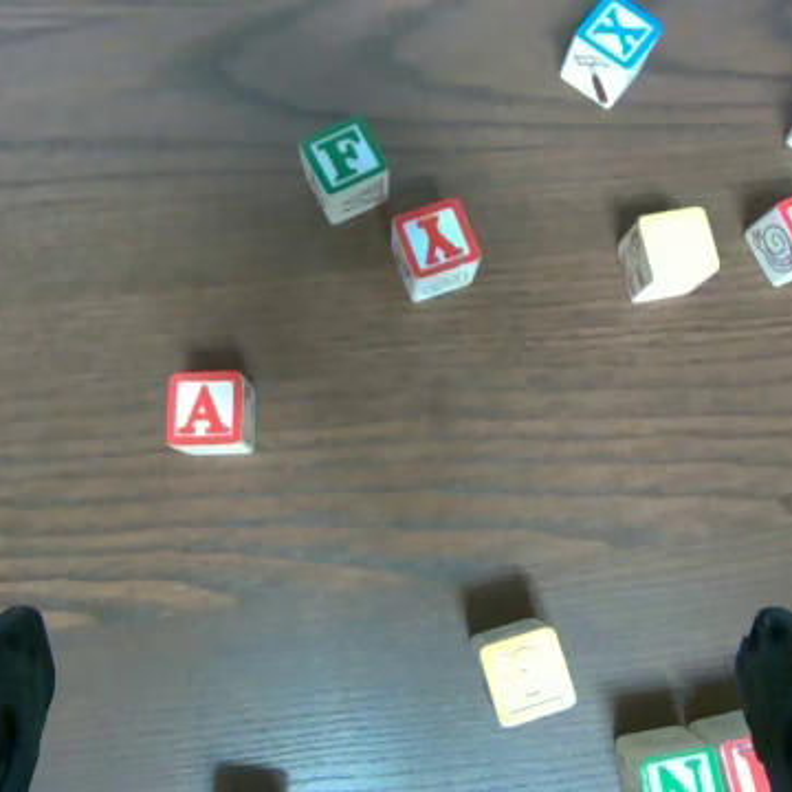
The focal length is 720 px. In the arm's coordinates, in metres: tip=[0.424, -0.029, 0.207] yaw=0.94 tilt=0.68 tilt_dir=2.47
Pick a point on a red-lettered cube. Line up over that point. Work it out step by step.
Red-lettered cube: pixel (212, 430)
Going straight down, the gripper lands at: (371, 587)
Gap right in the picture ≈ -0.064 m
Gap up in the picture ≈ 0.061 m
Picture right, in the arm's axes = (cos(yaw), sin(yaw)) = (cos(0.94), sin(0.94)) = (0.590, 0.808)
Picture up, in the arm's axes = (-sin(yaw), cos(yaw)) = (-0.808, 0.590)
Move = gap right * picture right + gap up * picture up = -0.064 * (0.590, 0.808) + 0.061 * (-0.808, 0.590) = (-0.087, -0.016) m
Goal = tip + move = (0.424, -0.029) + (-0.087, -0.016) = (0.337, -0.045) m
Length of the move = sqrt((-0.087)^2 + (-0.016)^2) = 0.088 m
Lined up to begin with (within 0.02 m)? 0.088 >= 0.02, so no
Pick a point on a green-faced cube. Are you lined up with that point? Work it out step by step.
Green-faced cube: pixel (344, 157)
Going straight down, the gripper lands at: (371, 587)
Gap right in the picture ≈ -0.014 m
Gap up in the picture ≈ 0.180 m
Picture right, in the arm's axes = (cos(yaw), sin(yaw)) = (cos(0.94), sin(0.94)) = (0.590, 0.808)
Picture up, in the arm's axes = (-sin(yaw), cos(yaw)) = (-0.808, 0.590)
Move = gap right * picture right + gap up * picture up = -0.014 * (0.590, 0.808) + 0.180 * (-0.808, 0.590) = (-0.154, 0.095) m
Goal = tip + move = (0.424, -0.029) + (-0.154, 0.095) = (0.270, 0.066) m
Length of the move = sqrt((-0.154)^2 + 0.095^2) = 0.181 m
Lined up (within 0.02 m)? 0.181 >= 0.02, so no
